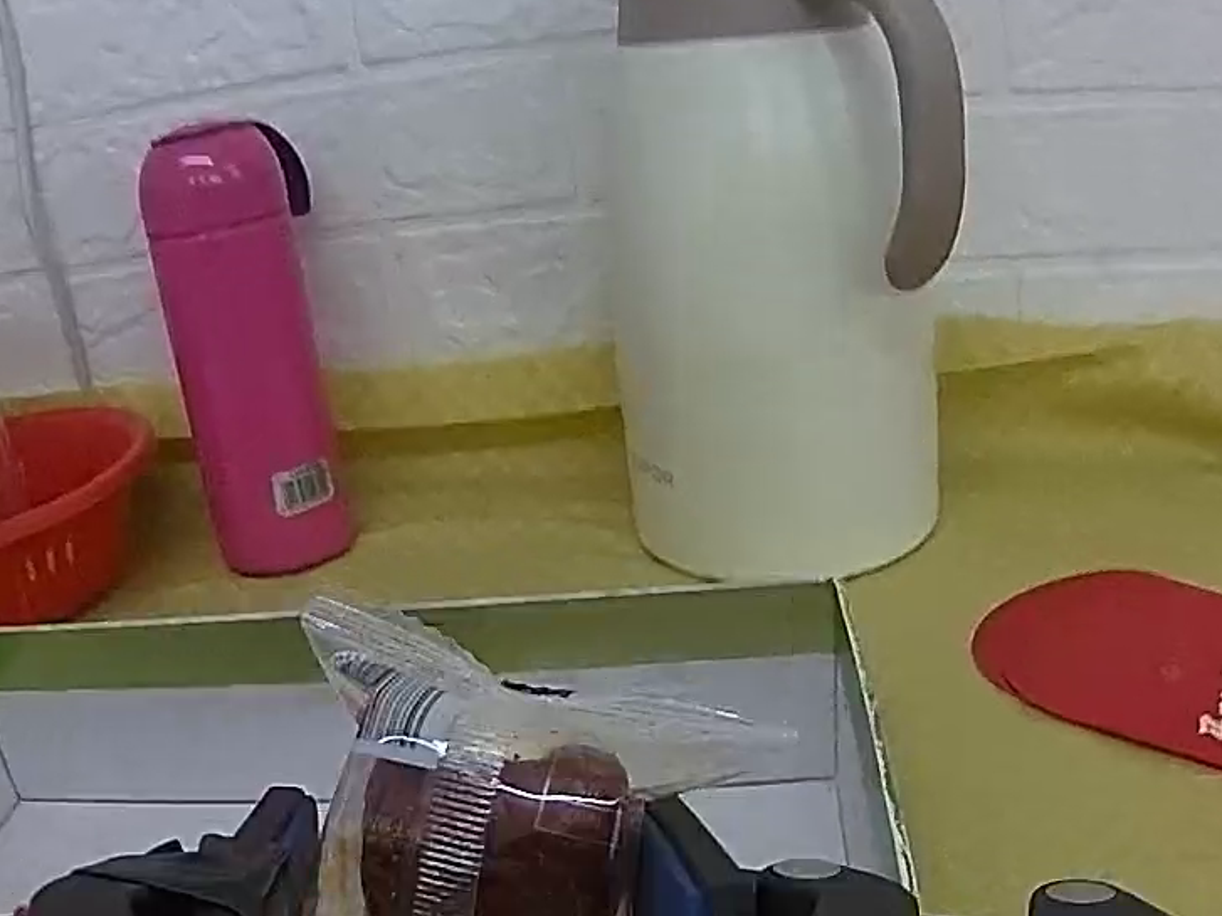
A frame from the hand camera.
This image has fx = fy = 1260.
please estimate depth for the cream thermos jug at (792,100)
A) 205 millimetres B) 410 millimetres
B)
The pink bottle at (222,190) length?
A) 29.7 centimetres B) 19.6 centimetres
B)
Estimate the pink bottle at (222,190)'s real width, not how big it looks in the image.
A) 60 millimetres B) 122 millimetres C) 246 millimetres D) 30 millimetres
A)
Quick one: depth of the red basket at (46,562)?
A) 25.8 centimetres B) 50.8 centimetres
B)
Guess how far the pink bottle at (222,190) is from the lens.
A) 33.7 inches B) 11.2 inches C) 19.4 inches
C)
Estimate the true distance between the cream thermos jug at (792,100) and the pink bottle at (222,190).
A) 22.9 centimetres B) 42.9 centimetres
A)
